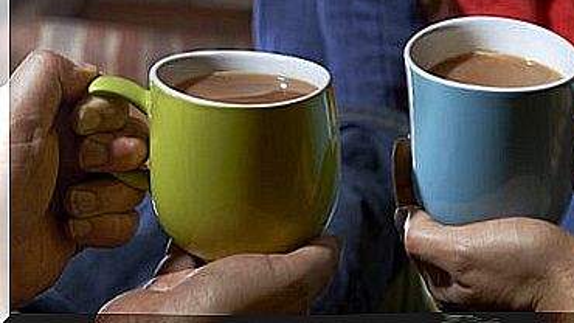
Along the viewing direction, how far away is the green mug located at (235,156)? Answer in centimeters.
Close to 82.7 cm.
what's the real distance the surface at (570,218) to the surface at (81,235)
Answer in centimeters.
Looks like 21.5 cm.
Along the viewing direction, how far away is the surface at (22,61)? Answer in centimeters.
It's roughly 86.4 cm from the lens.
